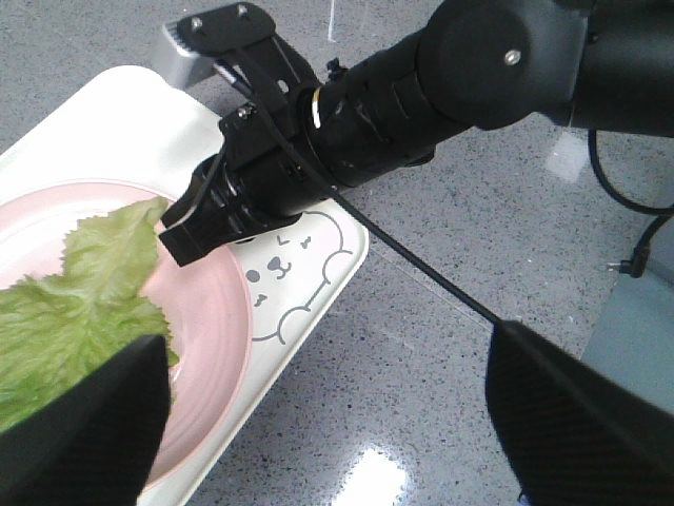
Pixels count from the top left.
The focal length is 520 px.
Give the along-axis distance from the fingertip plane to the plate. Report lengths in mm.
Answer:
234
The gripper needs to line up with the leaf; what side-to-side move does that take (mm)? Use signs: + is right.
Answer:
-166
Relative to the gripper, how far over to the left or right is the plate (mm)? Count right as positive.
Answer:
-84
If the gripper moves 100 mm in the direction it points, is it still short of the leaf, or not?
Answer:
Yes.
